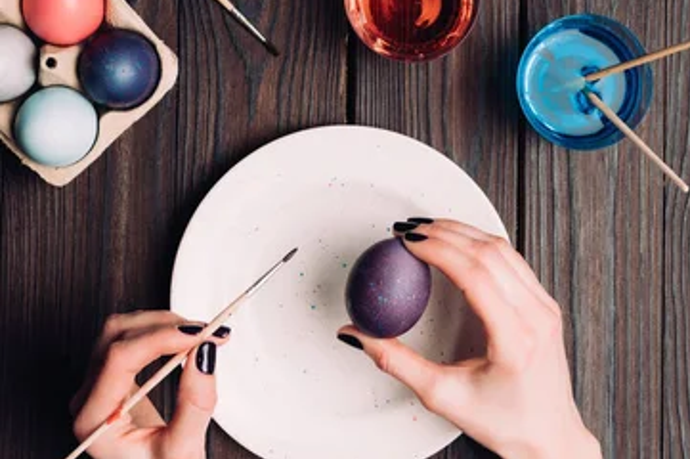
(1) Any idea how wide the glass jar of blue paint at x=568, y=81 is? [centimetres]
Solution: 7.8 centimetres
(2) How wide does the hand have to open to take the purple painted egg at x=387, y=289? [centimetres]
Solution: 4.5 centimetres
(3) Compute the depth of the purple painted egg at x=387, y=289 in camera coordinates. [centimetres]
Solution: 94.6 centimetres
